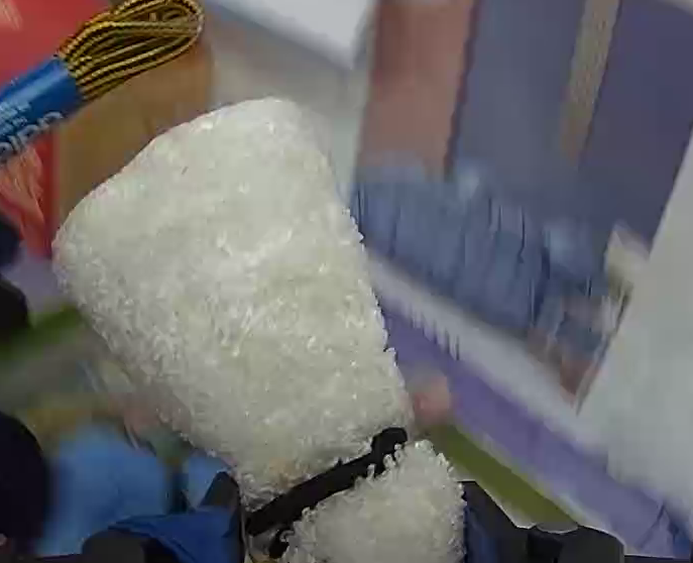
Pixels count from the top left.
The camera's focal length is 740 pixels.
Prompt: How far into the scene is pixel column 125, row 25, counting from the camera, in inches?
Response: 6.4 in

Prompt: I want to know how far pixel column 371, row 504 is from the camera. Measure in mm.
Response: 115 mm

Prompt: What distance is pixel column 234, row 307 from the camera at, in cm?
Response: 12.7 cm

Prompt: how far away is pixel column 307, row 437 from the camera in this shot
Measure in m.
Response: 0.122 m

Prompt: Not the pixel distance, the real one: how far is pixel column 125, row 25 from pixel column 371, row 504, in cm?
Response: 11.9 cm

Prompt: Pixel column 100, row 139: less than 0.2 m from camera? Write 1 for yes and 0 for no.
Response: 0

